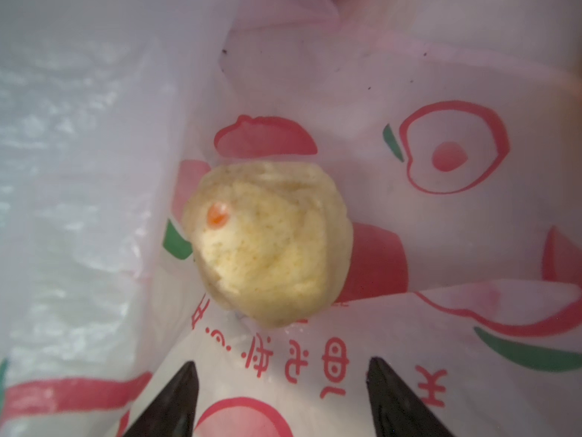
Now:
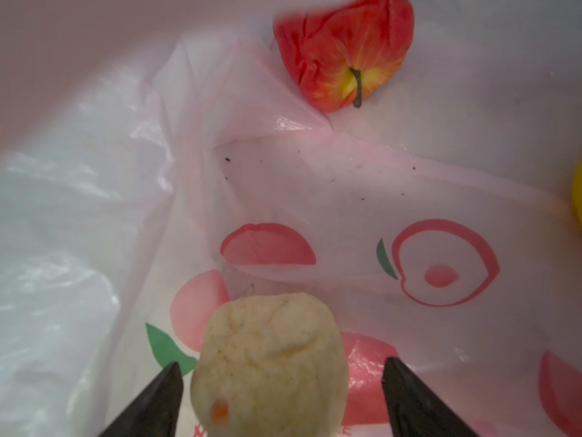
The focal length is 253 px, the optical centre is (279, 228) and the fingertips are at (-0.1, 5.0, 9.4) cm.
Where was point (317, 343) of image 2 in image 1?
[322, 186]
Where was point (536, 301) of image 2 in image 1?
[544, 179]
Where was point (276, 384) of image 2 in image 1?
[280, 199]
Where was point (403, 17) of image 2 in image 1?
out of view
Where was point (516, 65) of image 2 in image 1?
out of view
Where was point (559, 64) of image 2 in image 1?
out of view
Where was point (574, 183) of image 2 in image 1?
out of view
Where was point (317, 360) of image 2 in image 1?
[324, 198]
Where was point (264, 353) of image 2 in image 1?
[265, 179]
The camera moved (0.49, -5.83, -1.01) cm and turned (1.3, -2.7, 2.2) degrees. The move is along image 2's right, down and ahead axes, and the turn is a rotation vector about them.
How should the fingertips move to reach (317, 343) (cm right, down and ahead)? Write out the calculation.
In image 1: (322, 186)
Lens distortion: small
Corrected for the turn = (322, 186) rotated by (-1.3, 2.7, -2.2) degrees = (333, 190)
Shift in y = 190 - 343 = -153 px
Pixels from centre = 190 - 228 = -38 px
Depth = (focal length * move down - pixels from centre * move ahead) / shift = (253 * (-5.83) - (-38) * (-1.01)) / (-153) = (-1474.99 - 38.38) / (-153) = -1513.37 / (-153) = 9.9 cm
Right of the camera ~ 1.5 cm
Down from the camera ~ 4.2 cm
Offset = (right, down, depth) - fingertips = (1.5, 4.2, 9.9) - (-0.1, 5.0, 9.4) = (1.6, -0.8, 0.5) cm
Between the fingers? maybe
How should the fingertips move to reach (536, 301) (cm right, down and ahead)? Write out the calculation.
In image 1: (544, 179)
Lens distortion: small
Corrected for the turn = (544, 179) rotated by (-1.3, 2.7, -2.2) degrees = (567, 172)
Shift in y = 172 - 301 = -129 px
Pixels from centre = 172 - 228 = -56 px
Depth = (focal length * move down - pixels from centre * move ahead) / shift = (253 * (-5.83) - (-56) * (-1.01)) / (-129) = (-1474.99 - 56.56) / (-129) = -1531.55 / (-129) = 11.9 cm
Right of the camera ~ 12.1 cm
Down from the camera ~ 3.2 cm
Offset = (right, down, depth) - fingertips = (12.1, 3.2, 11.9) - (-0.1, 5.0, 9.4) = (12.2, -1.8, 2.5) cm
Between the fingers? no
